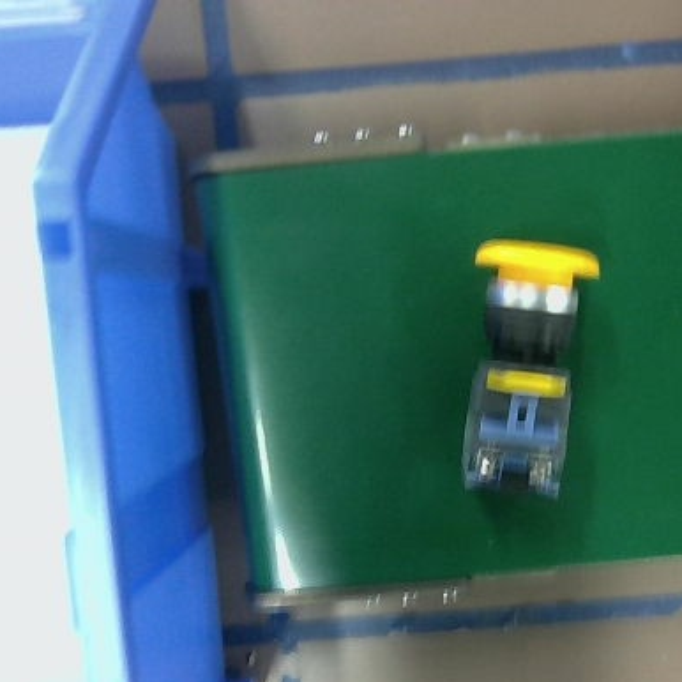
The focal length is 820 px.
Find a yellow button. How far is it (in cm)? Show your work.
Position in the image: (525, 380)
Endpoints: (487, 378), (567, 388)
Apparent size = √((567 − 487)² + (388 − 378)²) = 81 px
Actual size ≈ 2.8 cm
Depth = focal length × actual size / apparent size = 820 × 2.8 / 81 = 28.3 cm
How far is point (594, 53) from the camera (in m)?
0.342
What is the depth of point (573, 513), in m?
0.307
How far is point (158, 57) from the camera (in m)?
0.345
